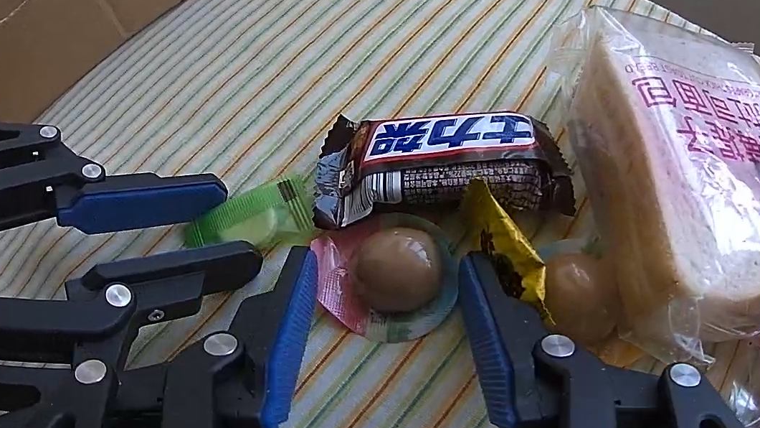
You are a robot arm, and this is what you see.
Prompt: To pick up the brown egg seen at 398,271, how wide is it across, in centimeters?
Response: 2.6

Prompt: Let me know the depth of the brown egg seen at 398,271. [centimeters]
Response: 12.1

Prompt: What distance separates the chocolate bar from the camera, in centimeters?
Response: 13.4

